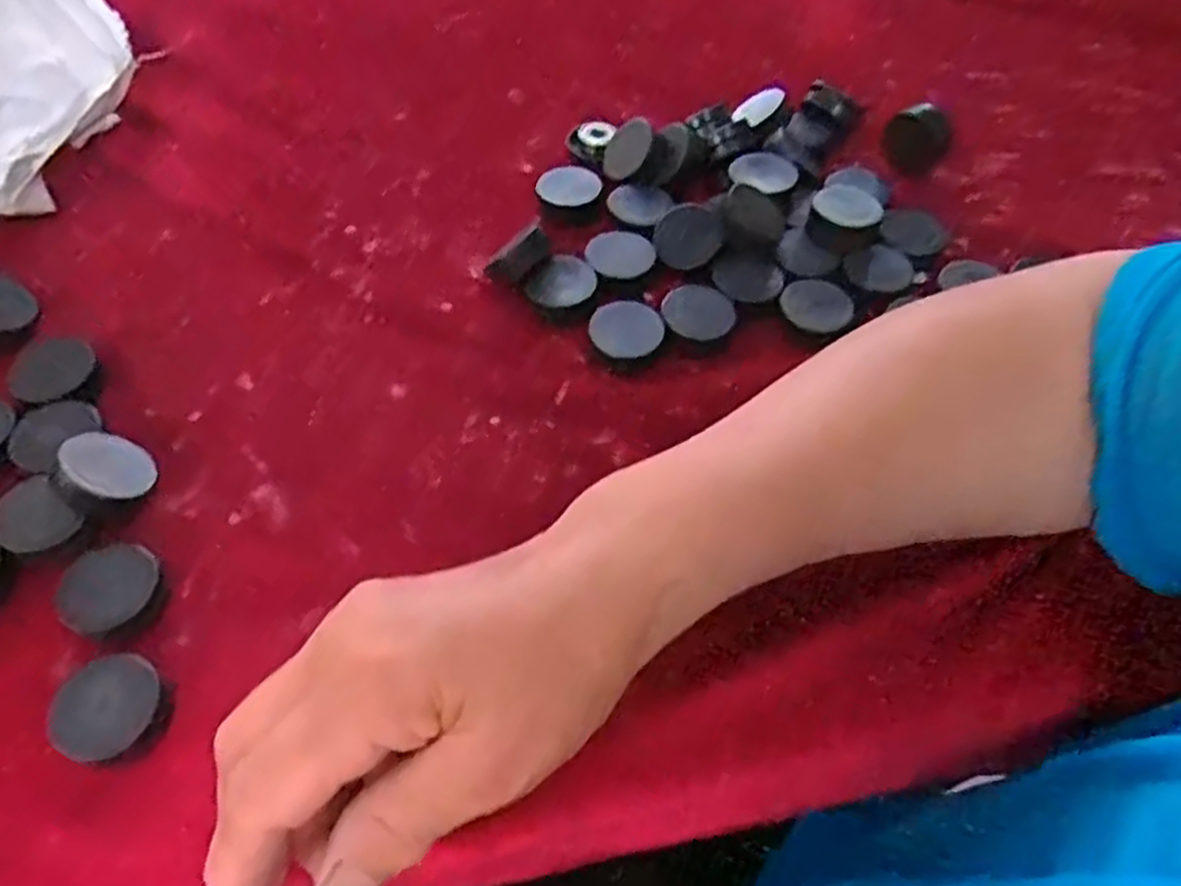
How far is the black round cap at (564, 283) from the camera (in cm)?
37.2
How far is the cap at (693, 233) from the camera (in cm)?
37.9
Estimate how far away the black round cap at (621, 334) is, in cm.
35.3
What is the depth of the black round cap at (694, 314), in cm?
36.4
